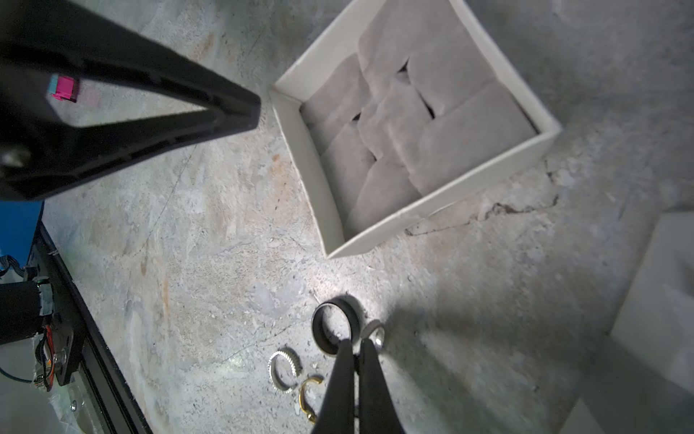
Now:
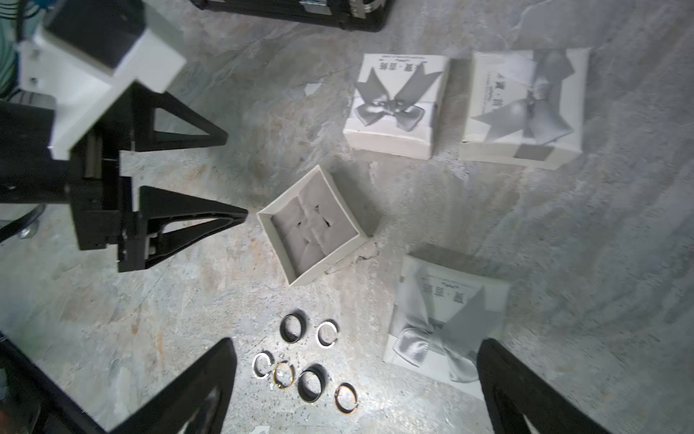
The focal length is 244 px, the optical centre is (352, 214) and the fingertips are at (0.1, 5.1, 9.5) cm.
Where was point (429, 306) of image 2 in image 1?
out of view
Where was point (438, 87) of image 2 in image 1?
out of view
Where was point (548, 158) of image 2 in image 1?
out of view
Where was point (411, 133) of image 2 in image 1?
out of view
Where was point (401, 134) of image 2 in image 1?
out of view
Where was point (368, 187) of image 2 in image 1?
[541, 25]
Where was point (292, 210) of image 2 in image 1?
[344, 88]
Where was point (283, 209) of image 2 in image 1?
[324, 87]
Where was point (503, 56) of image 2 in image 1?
out of view
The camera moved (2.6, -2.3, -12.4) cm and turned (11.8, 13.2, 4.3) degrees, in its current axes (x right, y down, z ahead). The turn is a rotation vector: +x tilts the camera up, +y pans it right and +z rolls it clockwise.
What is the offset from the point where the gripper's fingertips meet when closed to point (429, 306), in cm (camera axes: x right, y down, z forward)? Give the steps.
Same point in image 1: out of view, so can't triangulate
Estimated depth ≈ 17.6 cm
Right of the camera ≈ 5.5 cm
Down from the camera ≈ 6.2 cm
Offset = (right, down, depth) - fingertips = (5.5, 6.2, 17.6) - (0.1, 5.1, 9.5) = (5.4, 1.1, 8.1) cm
Between the fingers? no
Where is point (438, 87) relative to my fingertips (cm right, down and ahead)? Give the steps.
Same point in image 1: out of view, so can't triangulate
Estimated depth ≈ 19.7 cm
Right of the camera ≈ 6.9 cm
Down from the camera ≈ -9.6 cm
Offset = (right, down, depth) - fingertips = (6.9, -9.6, 19.7) - (0.1, 5.1, 9.5) = (6.8, -14.7, 10.2) cm
Between the fingers? no
